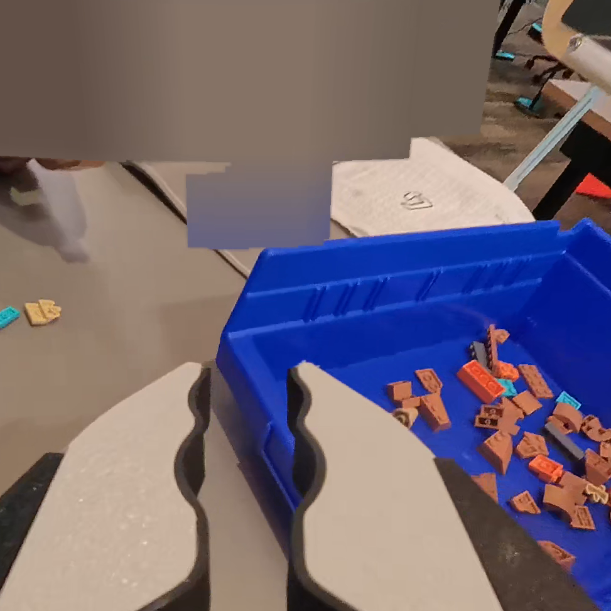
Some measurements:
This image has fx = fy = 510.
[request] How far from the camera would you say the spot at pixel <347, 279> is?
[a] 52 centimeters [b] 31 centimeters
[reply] b
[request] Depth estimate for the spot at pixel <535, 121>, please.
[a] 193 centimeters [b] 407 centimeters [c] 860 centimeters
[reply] b
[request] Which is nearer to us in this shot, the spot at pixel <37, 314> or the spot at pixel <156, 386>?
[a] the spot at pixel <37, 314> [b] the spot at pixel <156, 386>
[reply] b
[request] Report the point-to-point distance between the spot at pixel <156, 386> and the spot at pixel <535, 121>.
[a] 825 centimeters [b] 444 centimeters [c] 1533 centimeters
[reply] b
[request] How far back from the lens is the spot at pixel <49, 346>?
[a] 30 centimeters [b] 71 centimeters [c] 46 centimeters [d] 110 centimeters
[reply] a
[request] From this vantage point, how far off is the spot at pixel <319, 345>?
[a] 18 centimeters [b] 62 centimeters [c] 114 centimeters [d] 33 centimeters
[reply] d
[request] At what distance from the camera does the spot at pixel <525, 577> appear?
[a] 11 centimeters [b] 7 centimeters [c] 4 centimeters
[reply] b
